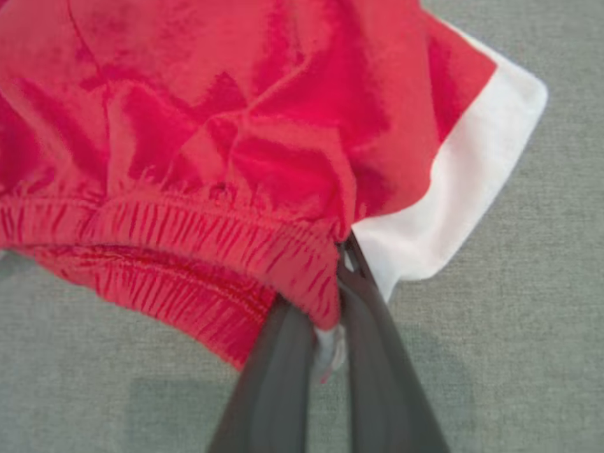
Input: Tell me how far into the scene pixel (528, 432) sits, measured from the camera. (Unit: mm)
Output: I'd say 122mm.
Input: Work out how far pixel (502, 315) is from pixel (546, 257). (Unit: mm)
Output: 33mm
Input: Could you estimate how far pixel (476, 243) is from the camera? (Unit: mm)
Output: Close to 133mm.
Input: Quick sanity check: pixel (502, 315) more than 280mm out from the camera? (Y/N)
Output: N
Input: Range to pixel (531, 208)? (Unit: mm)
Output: About 133mm from the camera.
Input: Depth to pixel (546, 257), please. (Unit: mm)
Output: About 130mm.
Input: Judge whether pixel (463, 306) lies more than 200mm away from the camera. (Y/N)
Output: N
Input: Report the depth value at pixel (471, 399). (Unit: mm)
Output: I'd estimate 125mm.
